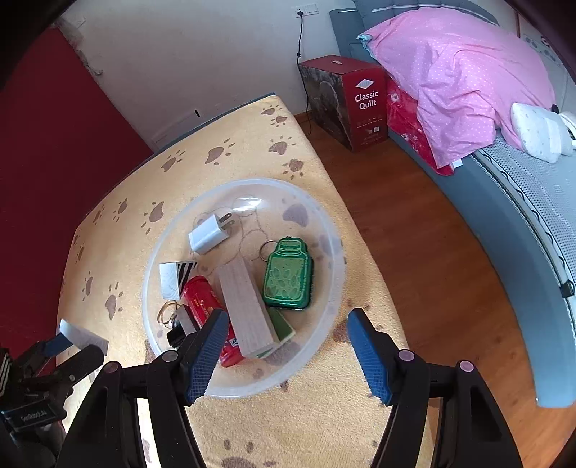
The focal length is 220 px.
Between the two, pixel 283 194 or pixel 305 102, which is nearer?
pixel 283 194

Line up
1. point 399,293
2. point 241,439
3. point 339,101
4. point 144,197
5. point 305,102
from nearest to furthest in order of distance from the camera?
1. point 241,439
2. point 144,197
3. point 399,293
4. point 339,101
5. point 305,102

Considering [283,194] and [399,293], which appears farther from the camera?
[399,293]

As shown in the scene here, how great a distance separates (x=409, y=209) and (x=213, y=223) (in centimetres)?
99.1

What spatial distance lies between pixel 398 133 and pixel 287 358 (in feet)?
4.319

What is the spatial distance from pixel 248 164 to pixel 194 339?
280mm

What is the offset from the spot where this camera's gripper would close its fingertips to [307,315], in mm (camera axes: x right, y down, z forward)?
(15, 19, 64)

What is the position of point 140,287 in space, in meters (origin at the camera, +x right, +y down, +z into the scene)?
(-0.217, 0.050, 0.269)

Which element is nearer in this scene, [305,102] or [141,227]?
[141,227]

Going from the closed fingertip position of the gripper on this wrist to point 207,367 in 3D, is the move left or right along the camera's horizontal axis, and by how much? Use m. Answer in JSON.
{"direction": "left", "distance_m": 0.036}

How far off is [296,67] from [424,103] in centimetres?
92.7

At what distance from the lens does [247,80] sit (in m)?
1.140

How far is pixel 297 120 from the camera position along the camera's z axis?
1486mm

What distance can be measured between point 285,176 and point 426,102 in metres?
0.931

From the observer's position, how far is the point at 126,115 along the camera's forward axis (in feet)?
3.283

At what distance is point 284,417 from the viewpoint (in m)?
0.158

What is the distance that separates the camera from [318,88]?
1.051 m

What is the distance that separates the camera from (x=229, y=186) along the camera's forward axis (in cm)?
24.9

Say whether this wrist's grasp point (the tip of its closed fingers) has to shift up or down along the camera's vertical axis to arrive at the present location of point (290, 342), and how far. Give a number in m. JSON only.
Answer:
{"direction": "down", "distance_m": 0.043}

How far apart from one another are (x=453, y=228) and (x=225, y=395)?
1.101 meters

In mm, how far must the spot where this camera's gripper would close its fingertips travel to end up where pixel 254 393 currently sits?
76

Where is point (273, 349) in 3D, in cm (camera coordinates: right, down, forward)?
(-1.4, 8.0, 17.3)

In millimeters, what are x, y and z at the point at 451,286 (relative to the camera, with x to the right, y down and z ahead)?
(680, 136, 746)

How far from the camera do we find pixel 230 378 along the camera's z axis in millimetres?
186

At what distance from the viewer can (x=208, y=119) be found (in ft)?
4.299

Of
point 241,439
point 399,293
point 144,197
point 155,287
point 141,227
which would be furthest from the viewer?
point 399,293

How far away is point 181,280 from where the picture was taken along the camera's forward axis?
0.218 meters
